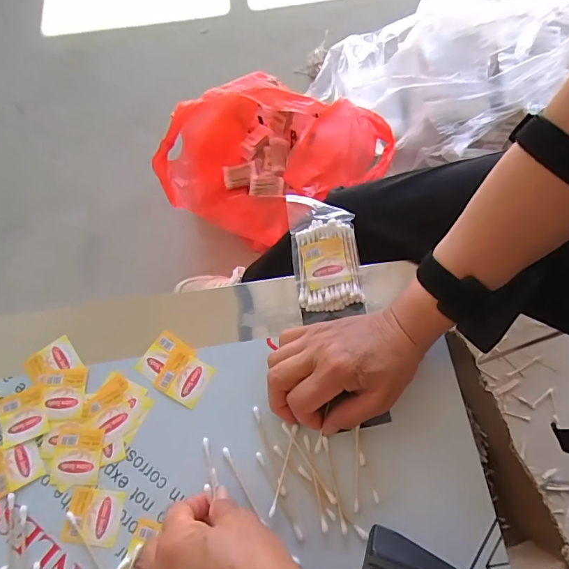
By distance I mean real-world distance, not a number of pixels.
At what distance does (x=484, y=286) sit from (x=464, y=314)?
0.027m

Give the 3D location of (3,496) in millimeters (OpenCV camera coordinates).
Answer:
(-228, 172, 345)

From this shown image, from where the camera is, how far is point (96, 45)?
114.0 cm

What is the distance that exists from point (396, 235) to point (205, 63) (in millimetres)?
966

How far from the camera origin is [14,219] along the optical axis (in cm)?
98.8

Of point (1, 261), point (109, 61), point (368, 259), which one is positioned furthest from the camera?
point (109, 61)

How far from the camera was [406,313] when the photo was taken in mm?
335

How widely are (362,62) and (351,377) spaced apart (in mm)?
741

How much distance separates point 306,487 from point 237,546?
100 mm

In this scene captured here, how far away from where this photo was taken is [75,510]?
1.116 ft

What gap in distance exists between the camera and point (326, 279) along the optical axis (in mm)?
388

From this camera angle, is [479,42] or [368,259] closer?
[368,259]

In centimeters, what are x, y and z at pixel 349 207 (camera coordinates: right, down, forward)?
(6.3, -7.6, 41.3)

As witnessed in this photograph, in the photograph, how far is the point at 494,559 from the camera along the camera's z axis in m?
0.323

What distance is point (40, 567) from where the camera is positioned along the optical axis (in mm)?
327

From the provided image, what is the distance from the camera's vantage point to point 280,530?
1.070ft

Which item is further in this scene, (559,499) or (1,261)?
(1,261)

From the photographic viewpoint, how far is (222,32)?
1.117m

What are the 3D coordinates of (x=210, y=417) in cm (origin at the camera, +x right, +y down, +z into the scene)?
(-6.3, 11.4, 36.3)

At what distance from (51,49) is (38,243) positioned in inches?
21.32

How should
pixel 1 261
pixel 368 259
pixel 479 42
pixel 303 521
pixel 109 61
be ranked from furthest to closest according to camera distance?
pixel 109 61, pixel 1 261, pixel 479 42, pixel 368 259, pixel 303 521

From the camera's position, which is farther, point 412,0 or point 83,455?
point 412,0

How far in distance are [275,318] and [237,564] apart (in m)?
0.201
